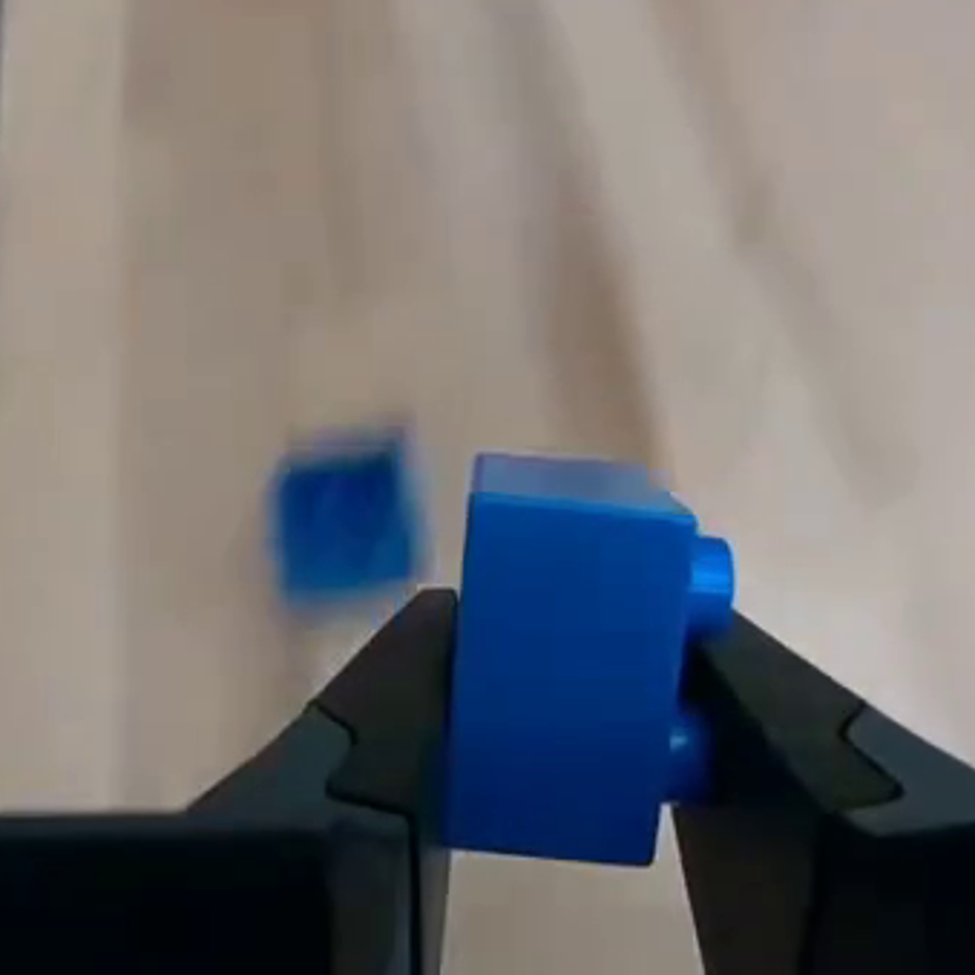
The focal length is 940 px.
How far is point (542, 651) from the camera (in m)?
0.079
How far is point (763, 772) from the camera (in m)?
0.070
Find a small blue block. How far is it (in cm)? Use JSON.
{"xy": [343, 504], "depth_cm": 21.8}
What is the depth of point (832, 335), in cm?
25.0
